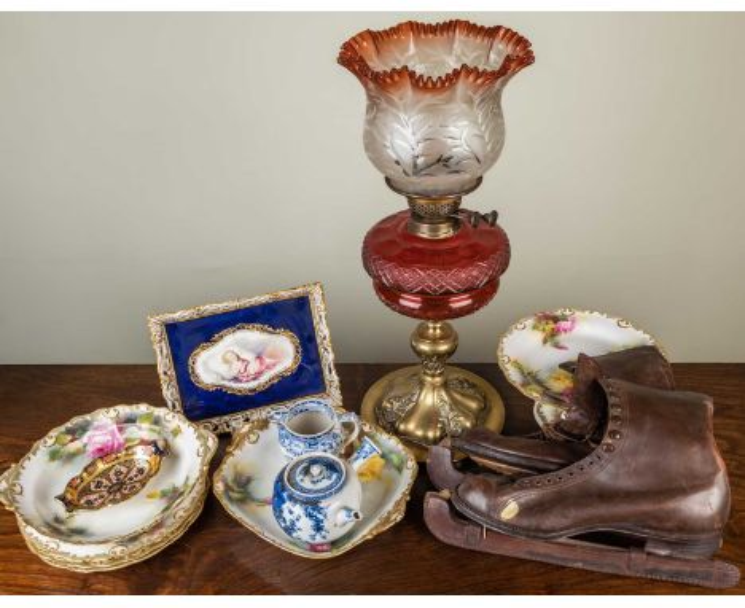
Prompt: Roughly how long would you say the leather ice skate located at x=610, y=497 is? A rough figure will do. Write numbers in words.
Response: thirty centimetres

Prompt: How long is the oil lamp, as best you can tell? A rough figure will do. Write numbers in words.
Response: forty-seven centimetres

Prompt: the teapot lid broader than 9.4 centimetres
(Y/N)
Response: N

